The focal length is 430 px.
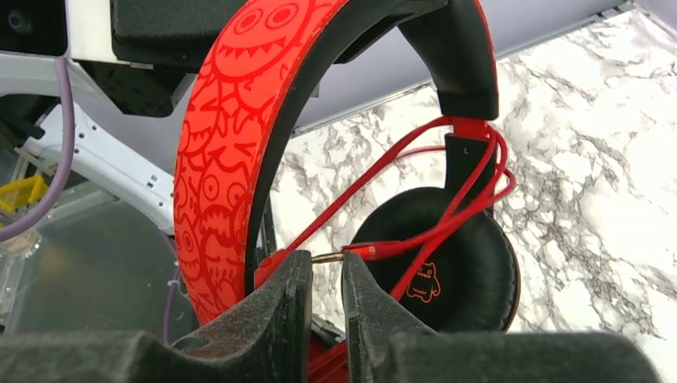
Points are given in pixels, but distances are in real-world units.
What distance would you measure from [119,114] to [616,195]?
0.811 meters

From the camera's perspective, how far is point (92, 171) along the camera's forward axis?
19.41 inches

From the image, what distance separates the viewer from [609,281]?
49.9cm

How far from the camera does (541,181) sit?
1.984ft

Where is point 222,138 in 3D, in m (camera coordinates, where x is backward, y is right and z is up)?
(-0.107, -0.029, 0.013)

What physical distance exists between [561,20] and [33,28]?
2.878 ft

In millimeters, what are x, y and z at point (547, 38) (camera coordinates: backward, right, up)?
(-770, 374, 276)

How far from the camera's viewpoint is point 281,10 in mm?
111

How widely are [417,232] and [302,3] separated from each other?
0.132 m

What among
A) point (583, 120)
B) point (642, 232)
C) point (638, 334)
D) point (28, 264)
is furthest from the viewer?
point (28, 264)

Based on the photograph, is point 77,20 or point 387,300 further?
point 77,20

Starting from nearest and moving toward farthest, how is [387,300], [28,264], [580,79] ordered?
[387,300]
[580,79]
[28,264]

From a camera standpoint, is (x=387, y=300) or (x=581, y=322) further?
(x=581, y=322)

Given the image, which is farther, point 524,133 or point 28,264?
point 28,264

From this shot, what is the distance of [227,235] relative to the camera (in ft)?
0.353

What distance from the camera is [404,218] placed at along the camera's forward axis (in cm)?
21.7

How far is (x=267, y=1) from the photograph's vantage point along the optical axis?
0.386 feet

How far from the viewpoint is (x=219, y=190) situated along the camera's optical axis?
10.8 cm

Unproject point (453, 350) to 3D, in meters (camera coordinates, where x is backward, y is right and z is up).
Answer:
(-0.033, 0.009, -0.012)

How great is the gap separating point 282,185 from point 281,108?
0.663 m

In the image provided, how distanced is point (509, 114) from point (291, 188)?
1.253 feet

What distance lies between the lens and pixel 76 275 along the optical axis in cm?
78.4

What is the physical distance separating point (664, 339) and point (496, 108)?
419 mm
